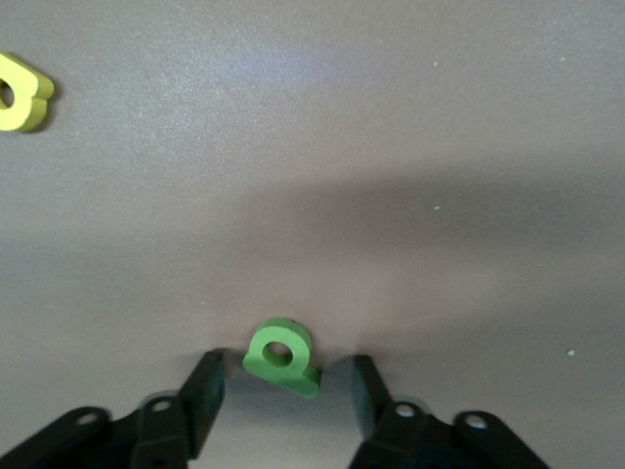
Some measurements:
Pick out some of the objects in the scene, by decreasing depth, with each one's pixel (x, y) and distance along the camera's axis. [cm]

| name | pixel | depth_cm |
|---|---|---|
| green foam letter | [295, 373] | 14.6 |
| yellow foam letter | [32, 90] | 13.0 |

